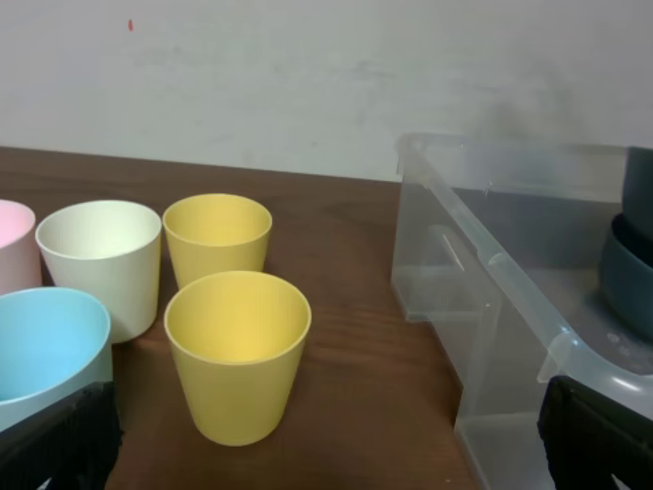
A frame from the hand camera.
**Question:** Is the gripper's left side, from the camera's view, the side facing the yellow cup at pixel (x=238, y=315)?
(A) yes
(B) no
**Answer:** A

**Question:** If this image were a map with north pointing up, which of the yellow cup at pixel (x=238, y=315) or the pale white cup at pixel (x=98, y=236) would lie further north?
(A) the pale white cup
(B) the yellow cup
**Answer:** A

**Question:** A crop window starts centred on the image; to bring it closer to the container at pixel (x=510, y=203), should it slide left or right?
(A) left
(B) right
**Answer:** B

**Question:** From the wrist camera's view, on which side of the gripper, left or right, could another object sit while sharing the yellow cup at pixel (x=238, y=315)'s side?
(A) left
(B) right
**Answer:** A

**Question:** Which way should the pale white cup at pixel (x=98, y=236) be pushed to move it toward the middle of the photo, left or right?
(A) left
(B) right
**Answer:** B

